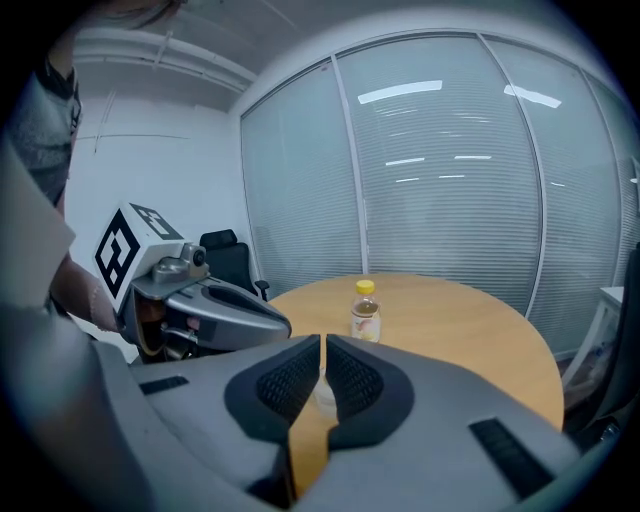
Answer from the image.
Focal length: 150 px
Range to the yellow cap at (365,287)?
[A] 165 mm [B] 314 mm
B

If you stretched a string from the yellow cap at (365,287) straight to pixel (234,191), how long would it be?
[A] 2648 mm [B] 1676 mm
B

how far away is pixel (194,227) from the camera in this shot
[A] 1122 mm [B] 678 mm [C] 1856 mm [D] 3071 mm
A

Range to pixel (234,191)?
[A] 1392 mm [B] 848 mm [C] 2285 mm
A

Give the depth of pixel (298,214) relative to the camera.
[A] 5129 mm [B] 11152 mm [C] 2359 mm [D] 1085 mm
D

